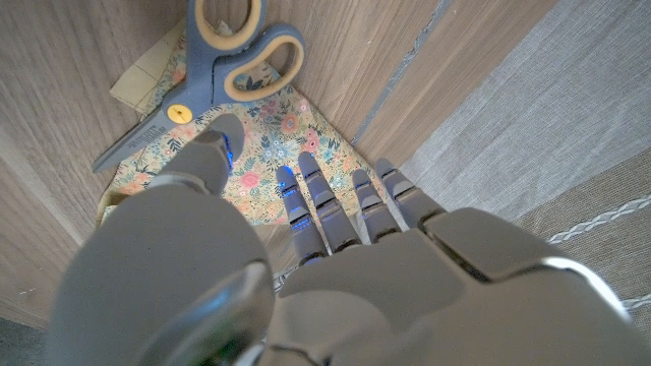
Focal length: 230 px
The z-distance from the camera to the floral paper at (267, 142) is 0.240 m.
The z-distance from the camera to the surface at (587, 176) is 0.346 m.
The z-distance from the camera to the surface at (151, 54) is 0.152 m.
